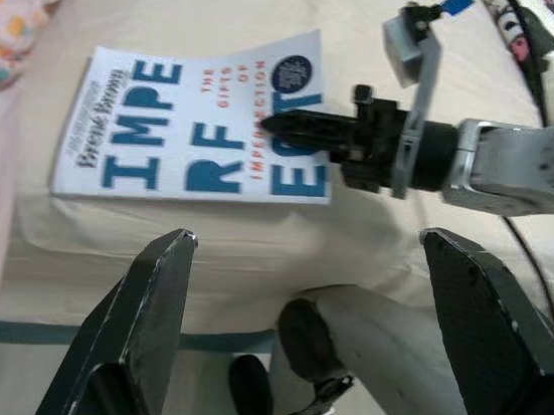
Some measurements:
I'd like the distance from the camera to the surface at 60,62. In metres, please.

I'd say 0.347 metres.

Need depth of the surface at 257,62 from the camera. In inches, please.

The surface at 257,62 sits about 14.0 inches away.

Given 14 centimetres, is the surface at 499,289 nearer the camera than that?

yes

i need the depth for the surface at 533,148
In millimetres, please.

Roughly 242 millimetres.

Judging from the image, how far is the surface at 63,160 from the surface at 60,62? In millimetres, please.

~102 millimetres

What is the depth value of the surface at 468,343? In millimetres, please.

Its depth is about 84 millimetres.

